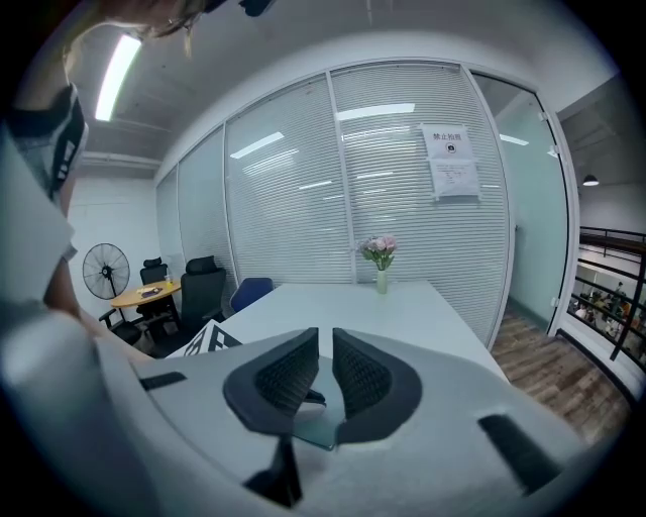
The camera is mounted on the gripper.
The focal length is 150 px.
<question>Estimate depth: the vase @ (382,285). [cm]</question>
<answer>76.1 cm</answer>
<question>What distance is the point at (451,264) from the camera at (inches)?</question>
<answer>30.9 in</answer>
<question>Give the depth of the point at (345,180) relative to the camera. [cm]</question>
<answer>90.4 cm</answer>
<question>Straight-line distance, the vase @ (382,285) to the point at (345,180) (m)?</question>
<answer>0.668 m</answer>
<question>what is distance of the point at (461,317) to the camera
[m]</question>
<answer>0.793 m</answer>
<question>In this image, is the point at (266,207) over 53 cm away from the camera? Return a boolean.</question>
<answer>true</answer>
